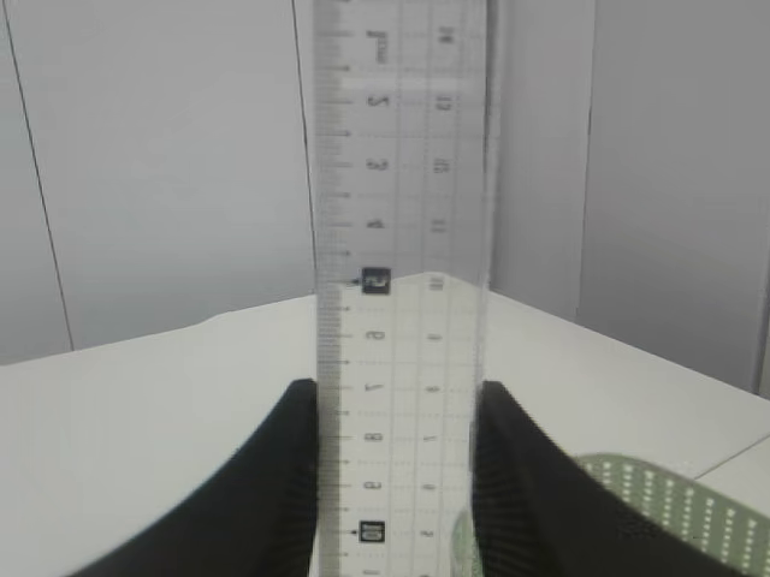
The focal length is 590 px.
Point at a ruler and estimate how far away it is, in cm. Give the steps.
Position in the image: (404, 105)
Opposite edges: (317, 288), (485, 288)
Apparent span = 485 - 317 = 168 px
True span ≈ 3.1 cm
Distance from the camera = focal length × true span / apparent span = 590 × 3.1 / 168 = 10.9 cm
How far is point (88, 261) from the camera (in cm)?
86.9
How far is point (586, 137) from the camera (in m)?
1.004
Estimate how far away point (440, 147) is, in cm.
10.0
